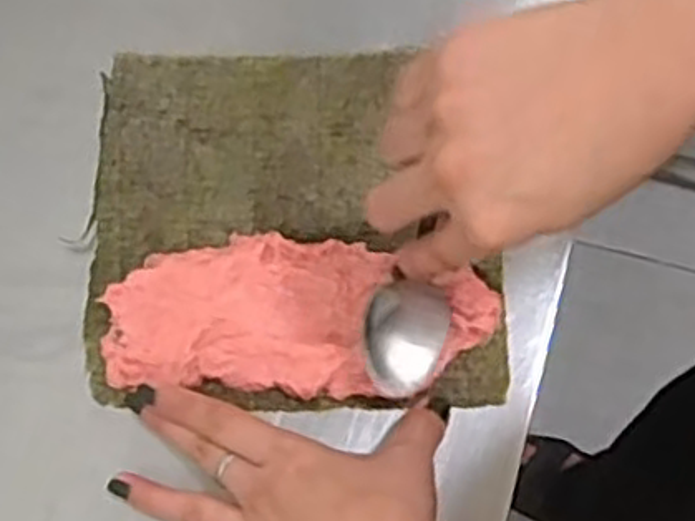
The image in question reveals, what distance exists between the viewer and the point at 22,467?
468 millimetres

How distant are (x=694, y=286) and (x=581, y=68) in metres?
1.070

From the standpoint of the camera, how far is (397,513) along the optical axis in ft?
1.254

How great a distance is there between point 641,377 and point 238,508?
37.33 inches

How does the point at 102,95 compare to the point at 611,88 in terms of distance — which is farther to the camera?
the point at 102,95

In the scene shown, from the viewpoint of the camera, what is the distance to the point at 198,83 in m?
0.532

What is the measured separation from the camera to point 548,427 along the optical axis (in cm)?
124.3

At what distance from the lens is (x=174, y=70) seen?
533 mm

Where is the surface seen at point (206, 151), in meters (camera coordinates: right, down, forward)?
(-0.071, -0.054, 0.518)

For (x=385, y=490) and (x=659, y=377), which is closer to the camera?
(x=385, y=490)

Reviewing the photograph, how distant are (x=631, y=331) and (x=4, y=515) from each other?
99.6 cm

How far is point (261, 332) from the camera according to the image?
1.563 feet

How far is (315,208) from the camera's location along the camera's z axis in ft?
1.668

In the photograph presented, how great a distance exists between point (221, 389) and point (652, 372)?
936 mm

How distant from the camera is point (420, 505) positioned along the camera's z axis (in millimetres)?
390

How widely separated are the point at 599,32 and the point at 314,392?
0.698 ft

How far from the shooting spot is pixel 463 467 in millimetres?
472

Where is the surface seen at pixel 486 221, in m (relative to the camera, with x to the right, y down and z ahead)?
(0.046, -0.013, 0.345)

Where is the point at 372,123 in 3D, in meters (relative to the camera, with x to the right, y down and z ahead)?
(0.012, -0.068, 0.524)

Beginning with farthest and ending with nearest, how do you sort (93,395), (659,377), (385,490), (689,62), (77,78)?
(659,377), (77,78), (93,395), (385,490), (689,62)

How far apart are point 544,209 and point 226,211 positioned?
206 millimetres

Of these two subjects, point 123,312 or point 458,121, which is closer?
point 458,121

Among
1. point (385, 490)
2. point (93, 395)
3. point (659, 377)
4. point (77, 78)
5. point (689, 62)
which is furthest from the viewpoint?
point (659, 377)
